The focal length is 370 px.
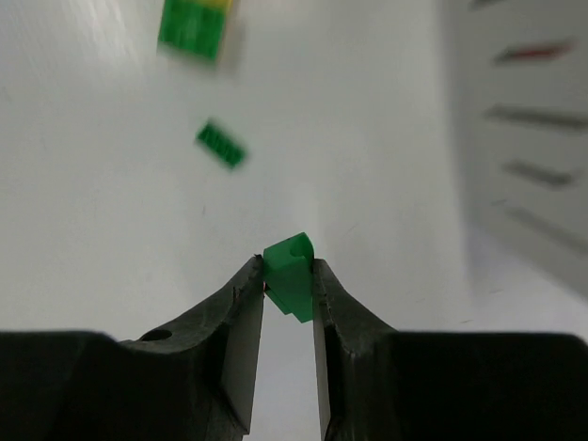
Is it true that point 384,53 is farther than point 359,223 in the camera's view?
No

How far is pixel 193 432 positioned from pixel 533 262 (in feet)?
0.73

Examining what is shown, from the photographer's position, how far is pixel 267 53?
0.24 metres

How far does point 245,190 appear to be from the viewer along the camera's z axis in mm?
266

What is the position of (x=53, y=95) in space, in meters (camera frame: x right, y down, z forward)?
(-0.151, -0.078, 0.232)

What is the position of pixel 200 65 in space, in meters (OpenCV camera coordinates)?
(-0.059, -0.099, 0.234)

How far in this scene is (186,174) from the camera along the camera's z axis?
25.8 centimetres

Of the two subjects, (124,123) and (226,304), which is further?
(124,123)

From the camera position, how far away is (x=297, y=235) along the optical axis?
144mm

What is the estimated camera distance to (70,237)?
0.867ft

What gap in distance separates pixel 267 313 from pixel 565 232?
21.2 centimetres

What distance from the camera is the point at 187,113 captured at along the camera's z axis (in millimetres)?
243

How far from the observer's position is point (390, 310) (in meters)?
0.32

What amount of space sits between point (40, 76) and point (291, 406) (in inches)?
12.74

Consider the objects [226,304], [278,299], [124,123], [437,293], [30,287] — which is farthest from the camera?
[437,293]

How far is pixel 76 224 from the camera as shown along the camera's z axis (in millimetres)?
262

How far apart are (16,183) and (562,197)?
0.33 m
